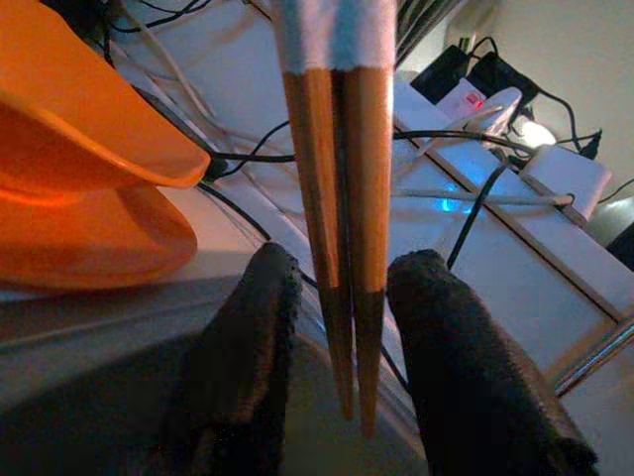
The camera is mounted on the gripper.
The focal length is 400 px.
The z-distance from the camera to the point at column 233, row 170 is 461 mm.
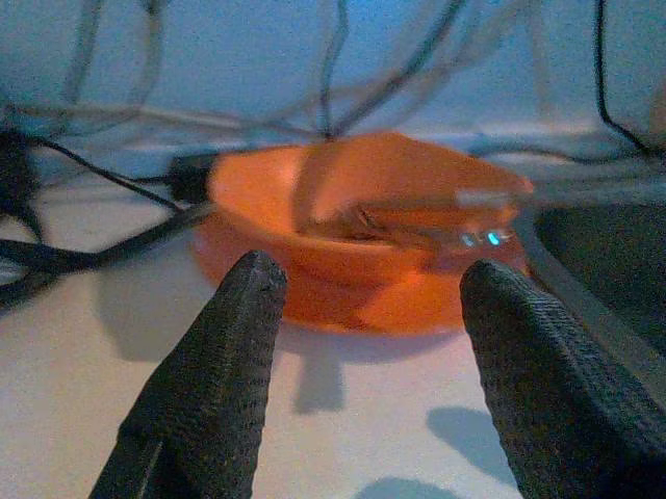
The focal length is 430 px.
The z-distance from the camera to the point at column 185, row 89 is 409 mm.
